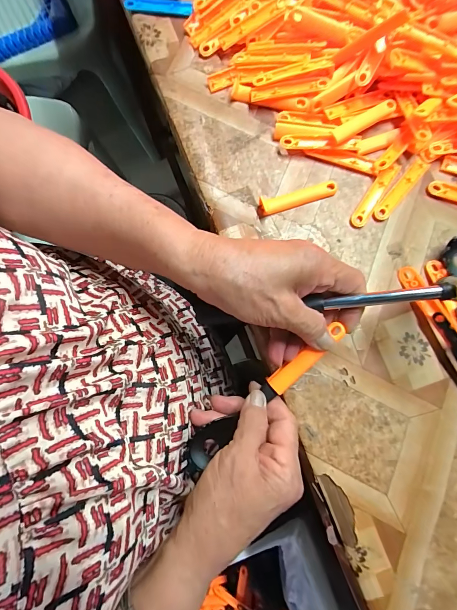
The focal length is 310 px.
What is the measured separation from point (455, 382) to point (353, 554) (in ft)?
0.535

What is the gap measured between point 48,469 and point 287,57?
0.385 meters

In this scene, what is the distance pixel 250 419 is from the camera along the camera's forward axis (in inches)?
9.32

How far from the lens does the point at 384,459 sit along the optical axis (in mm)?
256

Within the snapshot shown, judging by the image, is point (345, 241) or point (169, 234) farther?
point (345, 241)

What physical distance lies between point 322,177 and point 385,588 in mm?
348

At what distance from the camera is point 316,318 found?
0.226 meters

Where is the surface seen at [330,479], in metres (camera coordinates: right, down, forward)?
(0.084, 0.144, 0.255)

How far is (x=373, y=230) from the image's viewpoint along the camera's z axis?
0.291 m

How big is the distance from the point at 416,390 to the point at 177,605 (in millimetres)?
240

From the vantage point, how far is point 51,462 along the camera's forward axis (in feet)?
0.501

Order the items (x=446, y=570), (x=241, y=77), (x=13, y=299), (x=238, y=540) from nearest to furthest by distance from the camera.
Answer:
(x=13, y=299) < (x=238, y=540) < (x=446, y=570) < (x=241, y=77)

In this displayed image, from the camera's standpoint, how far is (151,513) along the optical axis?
0.216 meters

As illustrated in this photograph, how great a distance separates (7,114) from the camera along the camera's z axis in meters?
0.243

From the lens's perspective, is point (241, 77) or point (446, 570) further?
point (241, 77)

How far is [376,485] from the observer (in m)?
0.254

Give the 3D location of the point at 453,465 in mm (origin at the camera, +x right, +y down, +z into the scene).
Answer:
(184, 131, 253)

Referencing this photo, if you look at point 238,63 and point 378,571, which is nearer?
point 378,571

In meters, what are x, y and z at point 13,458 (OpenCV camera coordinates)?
(-0.099, 0.070, 0.142)

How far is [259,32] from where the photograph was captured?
0.311m

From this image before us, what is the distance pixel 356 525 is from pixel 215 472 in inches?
5.14

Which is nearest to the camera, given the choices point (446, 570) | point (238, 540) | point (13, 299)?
point (13, 299)

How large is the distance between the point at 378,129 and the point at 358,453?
0.998 ft
